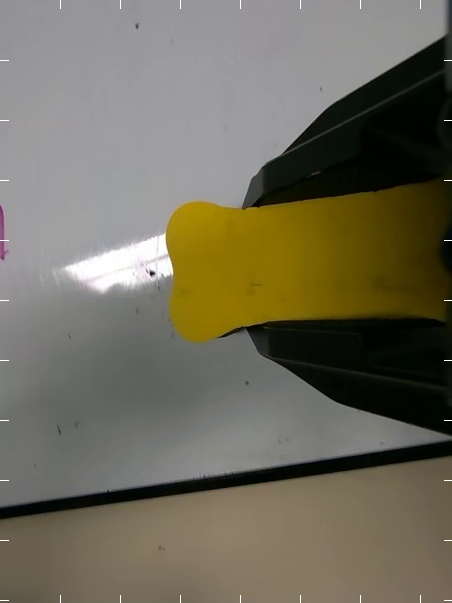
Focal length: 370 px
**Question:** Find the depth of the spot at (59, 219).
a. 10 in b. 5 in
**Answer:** b.

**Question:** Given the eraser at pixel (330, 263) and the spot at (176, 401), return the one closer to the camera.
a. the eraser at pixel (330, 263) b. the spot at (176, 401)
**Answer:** a.

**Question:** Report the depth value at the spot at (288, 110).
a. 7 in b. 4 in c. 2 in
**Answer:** b.

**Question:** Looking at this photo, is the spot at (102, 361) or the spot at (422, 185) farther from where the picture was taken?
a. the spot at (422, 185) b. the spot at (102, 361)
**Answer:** b.

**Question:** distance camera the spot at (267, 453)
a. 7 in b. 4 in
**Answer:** b.

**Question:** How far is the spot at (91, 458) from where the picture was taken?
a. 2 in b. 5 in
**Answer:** b.

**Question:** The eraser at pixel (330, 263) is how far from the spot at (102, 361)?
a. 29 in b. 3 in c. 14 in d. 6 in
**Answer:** b.

